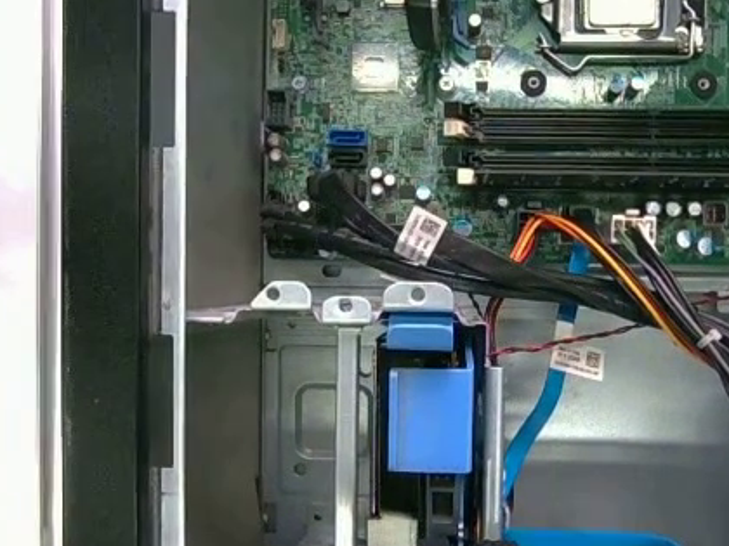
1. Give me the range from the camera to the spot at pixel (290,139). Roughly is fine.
Somewhere near 32 cm.
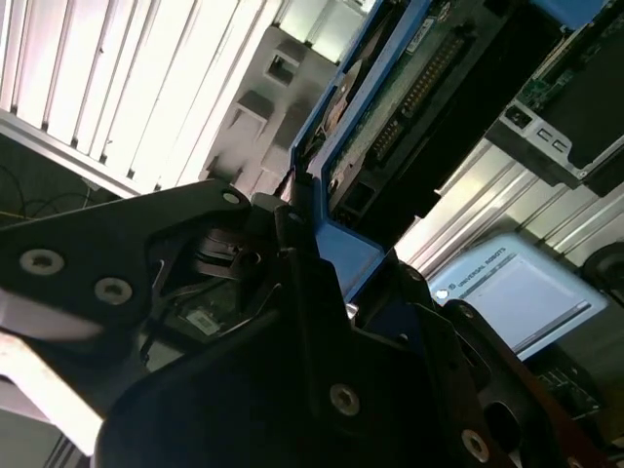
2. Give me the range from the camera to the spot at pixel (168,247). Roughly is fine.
Somewhere near 9 cm.
